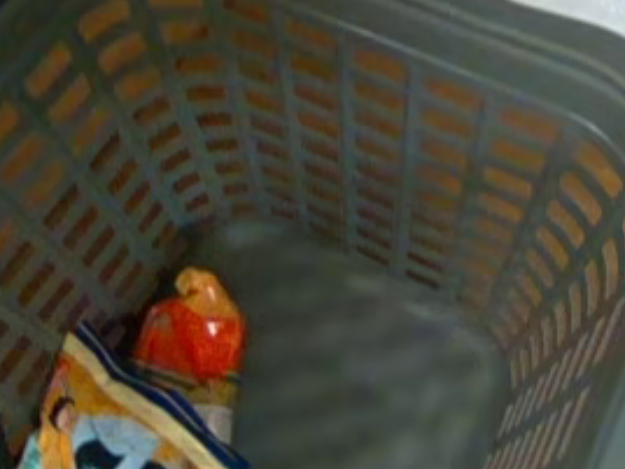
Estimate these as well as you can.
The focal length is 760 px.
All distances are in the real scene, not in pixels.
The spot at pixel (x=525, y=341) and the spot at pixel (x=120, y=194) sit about 24.2 centimeters from each other.
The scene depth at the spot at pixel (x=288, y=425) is 47.5 centimeters.
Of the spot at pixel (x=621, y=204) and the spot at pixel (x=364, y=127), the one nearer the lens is the spot at pixel (x=621, y=204).
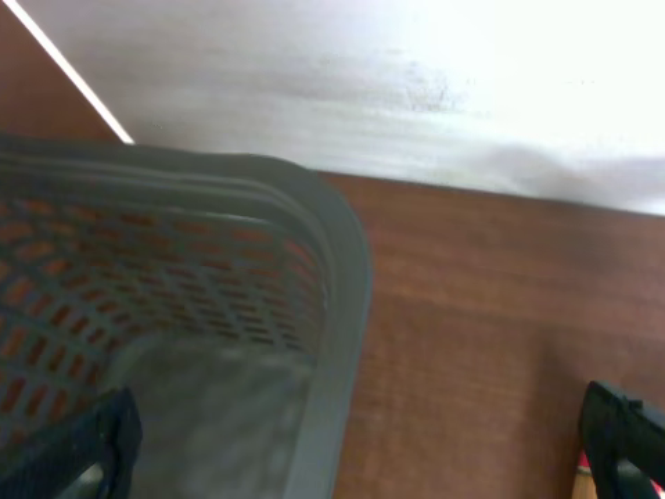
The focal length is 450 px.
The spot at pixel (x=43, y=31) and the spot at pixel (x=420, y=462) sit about 58.2 centimeters from each other.
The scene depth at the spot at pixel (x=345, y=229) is 20.4 centimeters.
